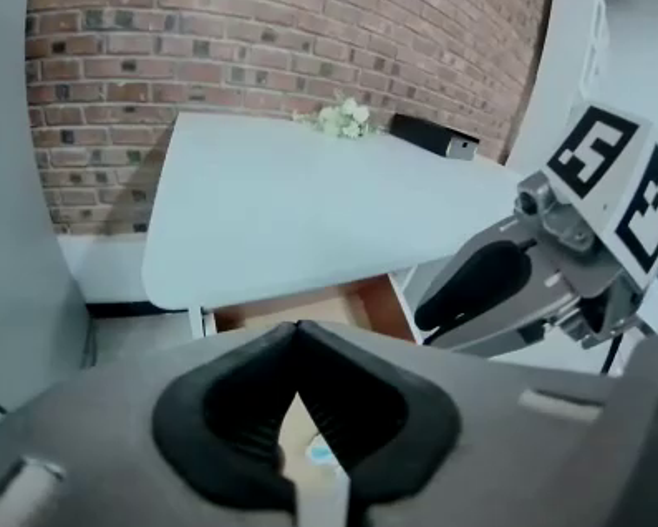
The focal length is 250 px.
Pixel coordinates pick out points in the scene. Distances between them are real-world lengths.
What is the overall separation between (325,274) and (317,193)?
138mm

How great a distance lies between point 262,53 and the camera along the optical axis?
0.493m

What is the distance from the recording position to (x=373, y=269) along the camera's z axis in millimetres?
224

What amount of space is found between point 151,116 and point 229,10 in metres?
0.344

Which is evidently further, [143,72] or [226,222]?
[143,72]

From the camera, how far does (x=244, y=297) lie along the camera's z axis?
16.5 cm

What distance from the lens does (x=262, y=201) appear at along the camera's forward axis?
0.250m

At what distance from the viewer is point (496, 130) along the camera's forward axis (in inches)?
47.35

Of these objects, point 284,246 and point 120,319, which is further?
point 120,319

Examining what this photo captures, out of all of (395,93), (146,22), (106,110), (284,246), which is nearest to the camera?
(284,246)

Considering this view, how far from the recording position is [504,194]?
0.552 metres

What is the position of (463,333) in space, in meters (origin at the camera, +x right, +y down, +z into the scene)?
(0.086, 0.048, 0.159)

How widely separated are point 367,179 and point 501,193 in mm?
414

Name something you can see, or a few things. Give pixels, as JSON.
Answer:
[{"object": "pale scrap", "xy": [324, 453]}]

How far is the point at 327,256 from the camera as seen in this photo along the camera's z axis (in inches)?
8.25

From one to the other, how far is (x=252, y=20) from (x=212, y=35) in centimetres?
11.2

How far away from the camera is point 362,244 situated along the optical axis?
0.774ft

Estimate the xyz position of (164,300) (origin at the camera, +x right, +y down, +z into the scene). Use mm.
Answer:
(-100, 27, 139)
